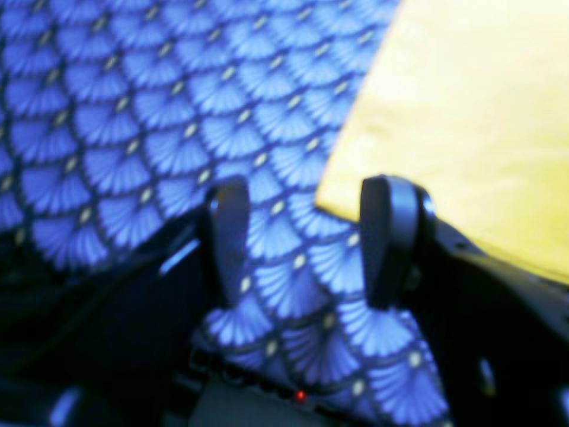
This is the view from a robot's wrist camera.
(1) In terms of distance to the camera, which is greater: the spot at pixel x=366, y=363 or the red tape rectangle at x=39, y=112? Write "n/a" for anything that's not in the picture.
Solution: n/a
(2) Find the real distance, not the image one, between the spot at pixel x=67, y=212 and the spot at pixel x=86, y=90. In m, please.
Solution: 0.068 meters
